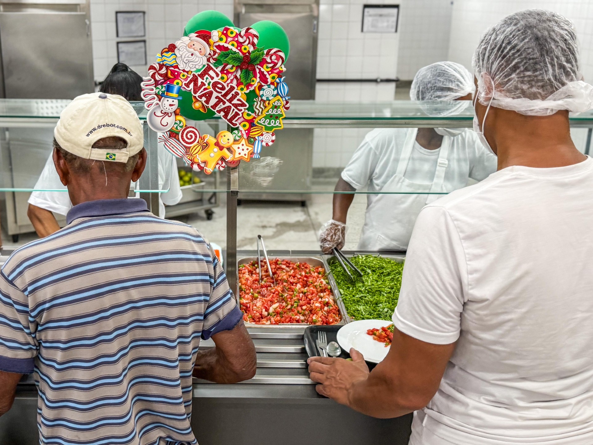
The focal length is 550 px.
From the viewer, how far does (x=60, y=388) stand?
124cm

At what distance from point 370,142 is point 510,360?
4.56 ft

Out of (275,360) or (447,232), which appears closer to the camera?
(447,232)

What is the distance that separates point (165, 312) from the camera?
1267 mm

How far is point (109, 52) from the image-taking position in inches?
223

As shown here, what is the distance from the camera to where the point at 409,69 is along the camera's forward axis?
1167cm

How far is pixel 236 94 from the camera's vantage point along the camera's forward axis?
1.60m

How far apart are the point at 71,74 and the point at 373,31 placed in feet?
10.8

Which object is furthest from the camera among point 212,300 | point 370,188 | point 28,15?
point 28,15

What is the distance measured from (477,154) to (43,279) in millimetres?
1745

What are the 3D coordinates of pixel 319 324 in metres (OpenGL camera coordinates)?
(0.08, -0.37, -2.01)

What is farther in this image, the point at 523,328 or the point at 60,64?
the point at 60,64

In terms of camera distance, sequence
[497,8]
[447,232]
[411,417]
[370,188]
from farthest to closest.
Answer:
[497,8] → [370,188] → [411,417] → [447,232]

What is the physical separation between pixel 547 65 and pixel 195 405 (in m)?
1.28

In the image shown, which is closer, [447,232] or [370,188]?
[447,232]

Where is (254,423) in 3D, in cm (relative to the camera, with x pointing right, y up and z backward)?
(-13, -60, -167)

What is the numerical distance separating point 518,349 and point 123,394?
0.89 meters

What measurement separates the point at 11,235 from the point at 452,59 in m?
8.07

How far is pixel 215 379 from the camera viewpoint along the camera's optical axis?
1.57m

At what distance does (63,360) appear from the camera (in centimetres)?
121

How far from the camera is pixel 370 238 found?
2727mm

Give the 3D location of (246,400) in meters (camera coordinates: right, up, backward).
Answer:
(-0.15, -0.52, -1.62)

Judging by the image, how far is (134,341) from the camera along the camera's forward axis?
4.19 feet
